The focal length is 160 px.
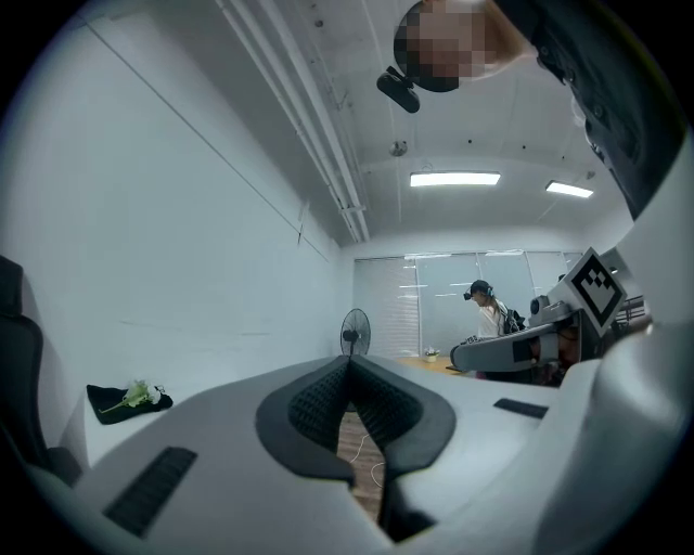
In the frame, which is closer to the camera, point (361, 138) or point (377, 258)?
point (361, 138)

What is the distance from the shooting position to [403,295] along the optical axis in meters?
2.639

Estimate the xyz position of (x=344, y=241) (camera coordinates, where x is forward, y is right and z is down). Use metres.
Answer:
(3.140, -0.050, -0.728)

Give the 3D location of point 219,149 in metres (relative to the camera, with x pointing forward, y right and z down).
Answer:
(0.752, -0.840, -0.859)

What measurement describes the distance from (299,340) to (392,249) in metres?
2.149

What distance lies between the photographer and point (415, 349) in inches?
93.24

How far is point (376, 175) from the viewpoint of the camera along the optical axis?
2.542 metres

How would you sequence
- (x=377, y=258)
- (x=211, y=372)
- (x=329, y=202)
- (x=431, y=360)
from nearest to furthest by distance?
(x=211, y=372) → (x=431, y=360) → (x=329, y=202) → (x=377, y=258)

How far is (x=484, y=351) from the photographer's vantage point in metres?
0.118

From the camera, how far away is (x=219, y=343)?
817 mm

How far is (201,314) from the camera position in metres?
0.728

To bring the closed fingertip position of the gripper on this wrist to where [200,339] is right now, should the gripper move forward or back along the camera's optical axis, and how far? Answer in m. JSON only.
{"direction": "forward", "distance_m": 0.591}

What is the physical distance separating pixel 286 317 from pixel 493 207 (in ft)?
13.990

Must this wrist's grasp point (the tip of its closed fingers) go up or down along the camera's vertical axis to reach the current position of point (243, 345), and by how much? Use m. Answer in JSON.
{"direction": "down", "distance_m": 0.411}

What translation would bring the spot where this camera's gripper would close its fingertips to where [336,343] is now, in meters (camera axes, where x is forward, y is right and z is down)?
(2.603, -0.182, 1.055)

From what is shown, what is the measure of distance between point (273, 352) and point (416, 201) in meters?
3.472

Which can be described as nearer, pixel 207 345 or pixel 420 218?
pixel 207 345

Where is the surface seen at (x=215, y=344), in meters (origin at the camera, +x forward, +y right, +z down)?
(0.787, -0.781, 0.390)

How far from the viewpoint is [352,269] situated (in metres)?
2.938

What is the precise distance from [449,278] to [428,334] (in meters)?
1.003

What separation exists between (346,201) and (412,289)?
1736mm

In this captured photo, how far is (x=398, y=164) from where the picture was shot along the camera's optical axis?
5.567ft

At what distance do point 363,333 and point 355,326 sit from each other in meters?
0.155

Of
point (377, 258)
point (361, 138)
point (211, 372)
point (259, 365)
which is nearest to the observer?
point (211, 372)

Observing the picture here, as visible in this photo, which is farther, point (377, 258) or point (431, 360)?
point (377, 258)

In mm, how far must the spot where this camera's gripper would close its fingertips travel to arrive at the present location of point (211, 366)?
1117

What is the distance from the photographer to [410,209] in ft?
9.942
